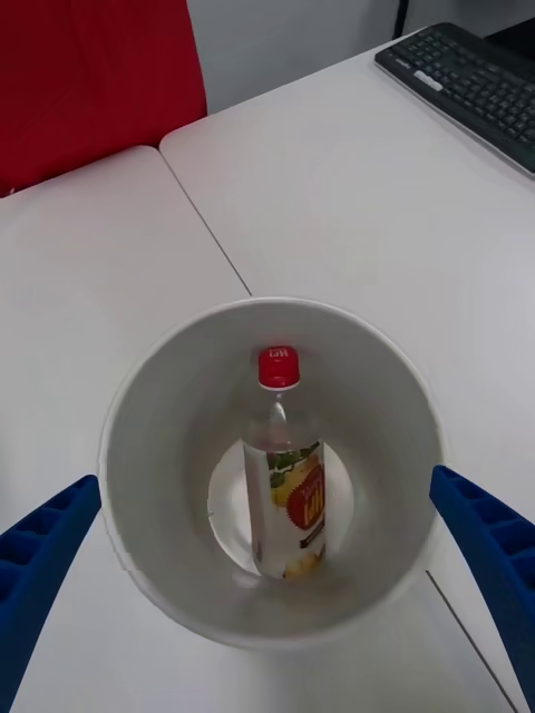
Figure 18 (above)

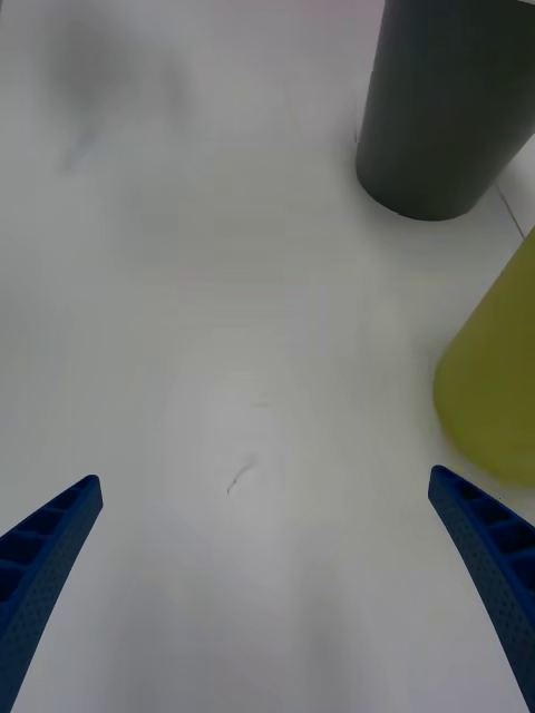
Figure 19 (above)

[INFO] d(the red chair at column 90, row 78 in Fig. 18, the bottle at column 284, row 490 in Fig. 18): 594 millimetres
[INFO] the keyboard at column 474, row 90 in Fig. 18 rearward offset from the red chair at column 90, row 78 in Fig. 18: 106 millimetres
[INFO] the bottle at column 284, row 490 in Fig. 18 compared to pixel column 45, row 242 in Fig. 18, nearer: the bottle at column 284, row 490 in Fig. 18
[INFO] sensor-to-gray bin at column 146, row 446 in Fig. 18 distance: 318 millimetres
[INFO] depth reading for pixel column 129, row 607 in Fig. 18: 424 millimetres
